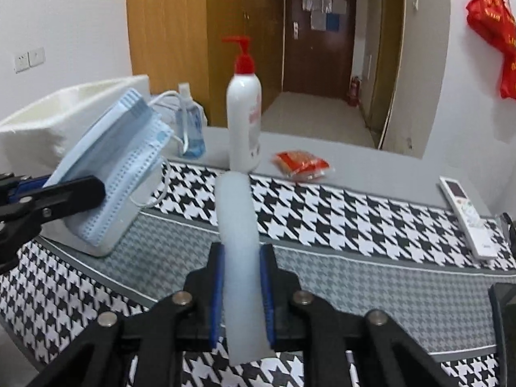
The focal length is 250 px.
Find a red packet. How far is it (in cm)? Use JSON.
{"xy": [300, 162], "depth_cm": 36.2}
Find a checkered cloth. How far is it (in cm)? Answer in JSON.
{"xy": [342, 219], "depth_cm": 29.2}
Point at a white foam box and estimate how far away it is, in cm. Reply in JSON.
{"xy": [51, 121], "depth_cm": 15.5}
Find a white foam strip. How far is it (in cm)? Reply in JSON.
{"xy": [239, 255], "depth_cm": 11.7}
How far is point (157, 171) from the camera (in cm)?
34.6
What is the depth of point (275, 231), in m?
0.28
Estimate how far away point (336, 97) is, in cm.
344.7
